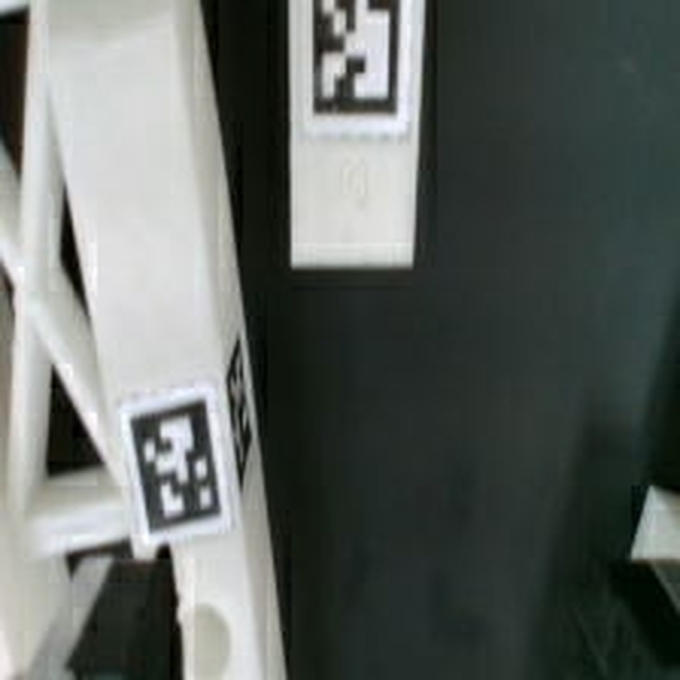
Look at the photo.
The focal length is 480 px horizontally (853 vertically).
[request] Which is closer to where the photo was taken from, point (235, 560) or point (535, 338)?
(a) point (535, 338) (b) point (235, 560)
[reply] b
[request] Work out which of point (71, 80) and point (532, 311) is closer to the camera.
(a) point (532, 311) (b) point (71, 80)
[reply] b
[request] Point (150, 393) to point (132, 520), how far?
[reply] 22 millimeters
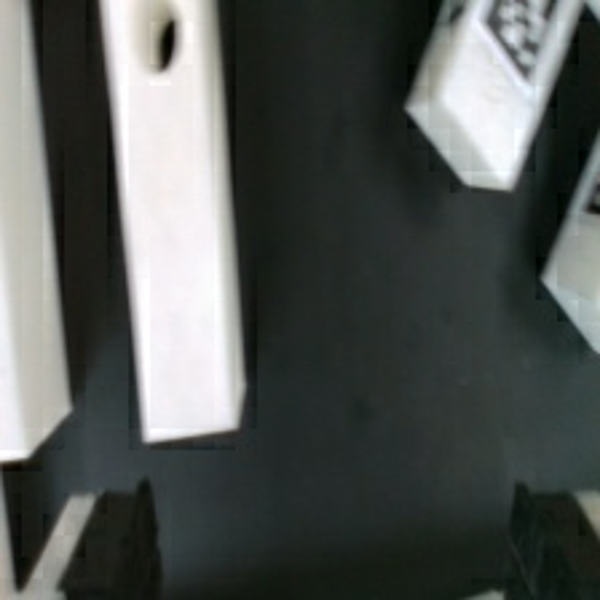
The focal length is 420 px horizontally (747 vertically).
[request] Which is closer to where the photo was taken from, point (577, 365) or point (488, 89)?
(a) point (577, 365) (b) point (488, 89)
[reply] b
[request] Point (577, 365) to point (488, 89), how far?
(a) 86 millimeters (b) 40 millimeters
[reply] a
